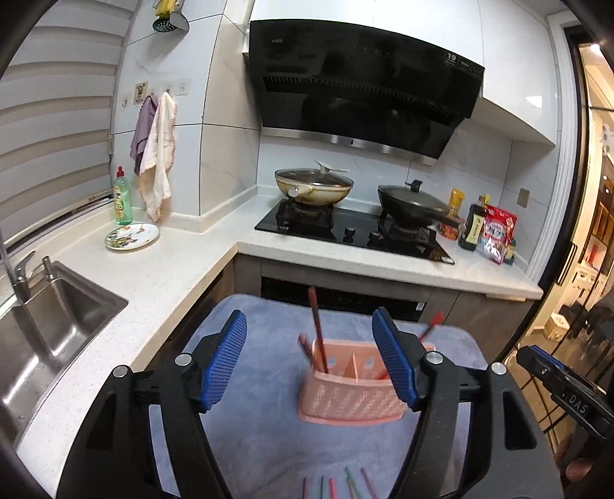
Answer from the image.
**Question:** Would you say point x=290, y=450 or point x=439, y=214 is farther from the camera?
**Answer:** Point x=439, y=214 sits farther back.

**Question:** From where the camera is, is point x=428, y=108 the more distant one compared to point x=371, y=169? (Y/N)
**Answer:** N

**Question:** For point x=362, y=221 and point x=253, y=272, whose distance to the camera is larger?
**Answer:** Point x=362, y=221 is the more distant one.

